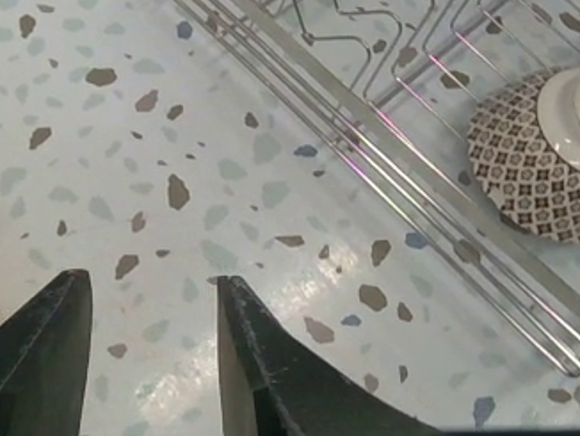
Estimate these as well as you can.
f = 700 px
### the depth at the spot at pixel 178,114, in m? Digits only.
0.467

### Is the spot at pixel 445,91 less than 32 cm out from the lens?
no

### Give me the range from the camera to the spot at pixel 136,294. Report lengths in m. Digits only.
0.418

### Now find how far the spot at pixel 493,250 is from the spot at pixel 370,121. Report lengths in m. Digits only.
0.139

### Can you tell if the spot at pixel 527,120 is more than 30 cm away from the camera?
yes

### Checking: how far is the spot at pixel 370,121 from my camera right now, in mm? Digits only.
387

